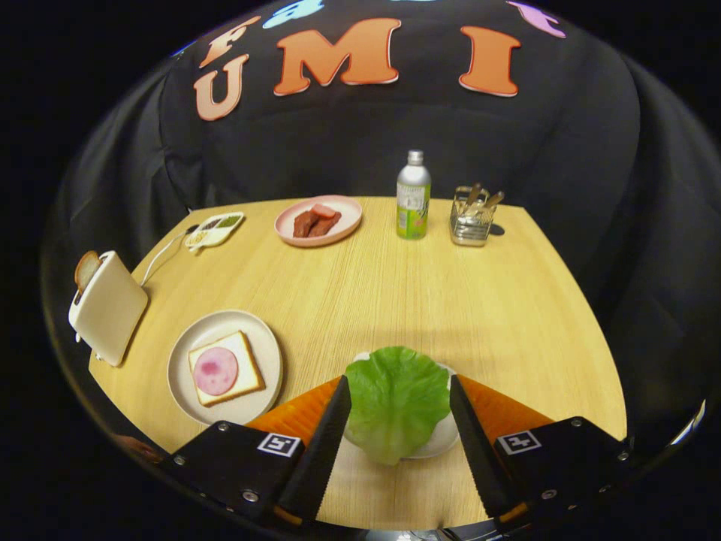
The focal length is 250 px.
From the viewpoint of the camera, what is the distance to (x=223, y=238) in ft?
1.792

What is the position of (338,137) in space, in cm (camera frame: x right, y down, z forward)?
(-7.9, -43.0, 60.6)

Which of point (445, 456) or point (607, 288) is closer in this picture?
point (445, 456)

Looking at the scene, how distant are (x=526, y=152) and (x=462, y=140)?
0.588 ft

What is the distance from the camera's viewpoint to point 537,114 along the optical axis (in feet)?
1.266

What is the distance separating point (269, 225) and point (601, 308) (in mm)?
1017

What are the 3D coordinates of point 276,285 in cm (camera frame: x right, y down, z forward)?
(-14.7, 2.9, 41.3)

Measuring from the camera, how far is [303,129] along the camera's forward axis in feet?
1.996

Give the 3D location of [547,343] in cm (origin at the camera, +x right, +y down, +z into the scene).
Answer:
(24.4, 11.2, 24.4)

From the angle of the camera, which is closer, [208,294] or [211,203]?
[208,294]

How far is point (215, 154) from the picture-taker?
760 mm

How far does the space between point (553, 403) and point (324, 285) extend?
385mm

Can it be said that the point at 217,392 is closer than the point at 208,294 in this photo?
Yes

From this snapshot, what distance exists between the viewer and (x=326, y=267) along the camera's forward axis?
438 millimetres

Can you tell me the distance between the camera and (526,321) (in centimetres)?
28.1

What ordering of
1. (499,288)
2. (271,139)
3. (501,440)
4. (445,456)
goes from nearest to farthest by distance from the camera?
1. (501,440)
2. (445,456)
3. (499,288)
4. (271,139)

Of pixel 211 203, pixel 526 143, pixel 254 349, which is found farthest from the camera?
pixel 211 203

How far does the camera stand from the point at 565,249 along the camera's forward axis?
59.0cm

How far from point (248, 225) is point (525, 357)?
0.675 metres

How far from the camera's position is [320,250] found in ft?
1.573

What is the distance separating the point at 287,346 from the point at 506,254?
1.361 feet

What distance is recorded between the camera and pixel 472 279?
0.367 m

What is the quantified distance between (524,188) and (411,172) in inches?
15.55
